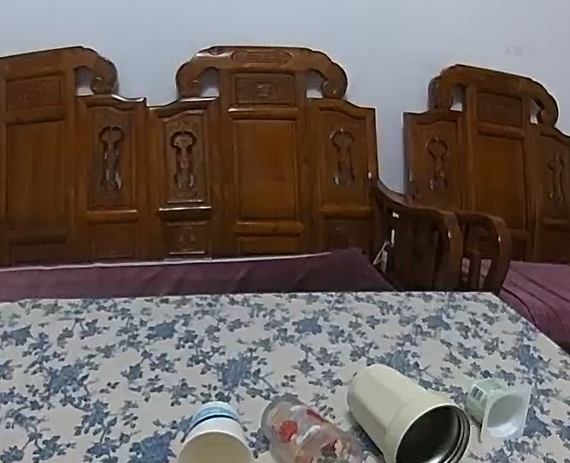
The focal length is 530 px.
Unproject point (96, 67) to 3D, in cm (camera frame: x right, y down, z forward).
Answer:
(-56.4, -53.4, 153.4)

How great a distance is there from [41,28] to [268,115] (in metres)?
0.784

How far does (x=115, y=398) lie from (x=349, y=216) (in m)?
1.159

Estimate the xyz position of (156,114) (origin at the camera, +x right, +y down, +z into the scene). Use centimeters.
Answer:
(-38.2, -37.1, 157.8)

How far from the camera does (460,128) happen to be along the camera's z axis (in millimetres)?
1716

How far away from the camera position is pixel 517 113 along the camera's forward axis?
1.738 metres

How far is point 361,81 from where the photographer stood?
1.688 metres

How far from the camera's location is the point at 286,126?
1.636 meters

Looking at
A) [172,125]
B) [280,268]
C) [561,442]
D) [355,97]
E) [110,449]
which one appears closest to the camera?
[110,449]

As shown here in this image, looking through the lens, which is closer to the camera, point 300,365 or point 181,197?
point 300,365

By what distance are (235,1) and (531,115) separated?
1086 millimetres

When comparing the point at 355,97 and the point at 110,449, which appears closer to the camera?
the point at 110,449

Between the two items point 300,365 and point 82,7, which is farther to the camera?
point 82,7

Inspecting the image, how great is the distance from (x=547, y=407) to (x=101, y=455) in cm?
57.1

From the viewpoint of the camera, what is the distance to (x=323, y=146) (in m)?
1.651

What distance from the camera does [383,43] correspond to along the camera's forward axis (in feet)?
5.486

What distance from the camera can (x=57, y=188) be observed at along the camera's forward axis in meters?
1.528

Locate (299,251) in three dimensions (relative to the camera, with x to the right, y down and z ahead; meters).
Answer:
(0.045, 0.060, 1.637)

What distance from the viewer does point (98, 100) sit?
1.548m

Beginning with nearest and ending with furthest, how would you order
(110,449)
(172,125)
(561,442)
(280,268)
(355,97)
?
1. (110,449)
2. (561,442)
3. (280,268)
4. (172,125)
5. (355,97)

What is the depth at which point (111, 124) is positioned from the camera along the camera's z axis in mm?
1556

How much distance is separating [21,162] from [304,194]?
2.923 feet

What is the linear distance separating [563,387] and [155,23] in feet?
4.838
